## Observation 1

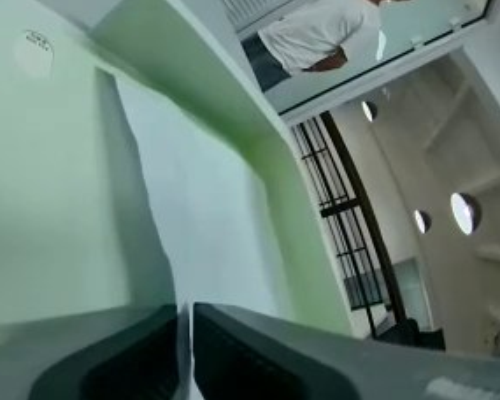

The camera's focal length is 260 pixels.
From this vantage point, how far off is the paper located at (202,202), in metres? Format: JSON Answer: {"answer_m": 0.163}
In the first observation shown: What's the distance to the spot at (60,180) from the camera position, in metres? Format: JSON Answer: {"answer_m": 0.094}
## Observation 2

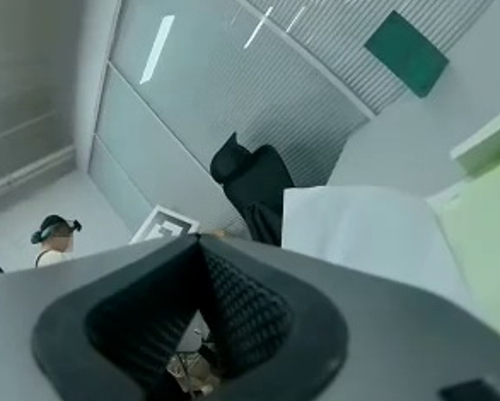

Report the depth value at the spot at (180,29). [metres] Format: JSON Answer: {"answer_m": 1.205}
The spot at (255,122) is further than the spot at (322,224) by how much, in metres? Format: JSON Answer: {"answer_m": 1.020}
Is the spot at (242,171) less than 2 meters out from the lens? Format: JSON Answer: {"answer": true}
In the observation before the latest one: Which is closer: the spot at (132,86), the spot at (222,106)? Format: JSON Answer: {"answer": "spot at (132,86)"}
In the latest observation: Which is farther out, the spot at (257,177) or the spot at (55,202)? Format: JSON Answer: {"answer": "spot at (55,202)"}
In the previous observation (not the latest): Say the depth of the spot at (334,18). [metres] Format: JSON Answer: {"answer_m": 1.183}
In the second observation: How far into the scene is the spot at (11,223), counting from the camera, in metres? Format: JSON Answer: {"answer_m": 2.614}
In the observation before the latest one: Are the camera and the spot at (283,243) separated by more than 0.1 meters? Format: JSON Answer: {"answer": true}
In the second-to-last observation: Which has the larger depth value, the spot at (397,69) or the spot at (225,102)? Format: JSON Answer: {"answer": "spot at (397,69)"}
